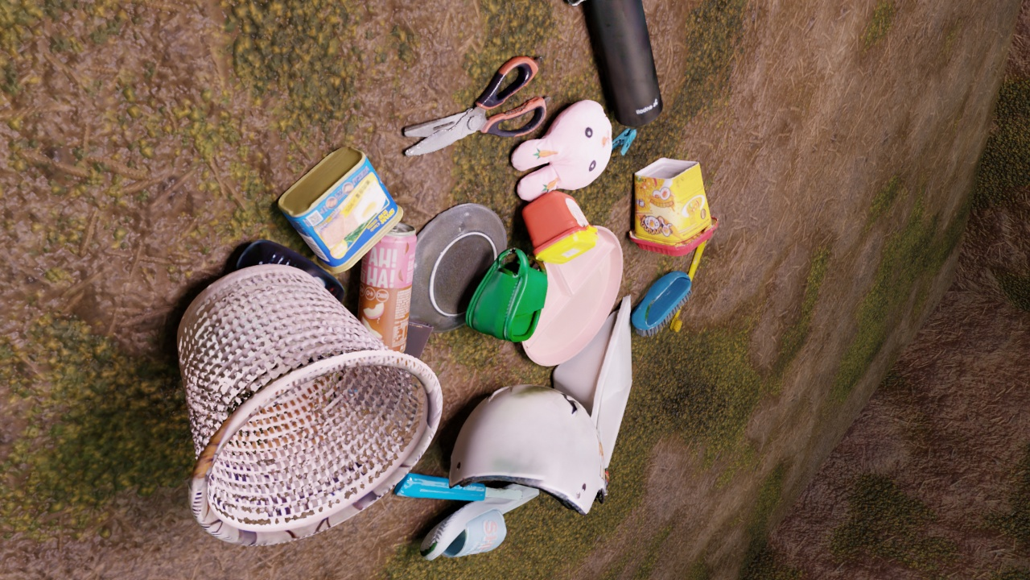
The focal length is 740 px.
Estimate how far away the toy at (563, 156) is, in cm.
97.0
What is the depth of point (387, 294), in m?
0.797
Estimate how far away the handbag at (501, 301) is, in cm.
96.9
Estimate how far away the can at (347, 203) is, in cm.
75.0
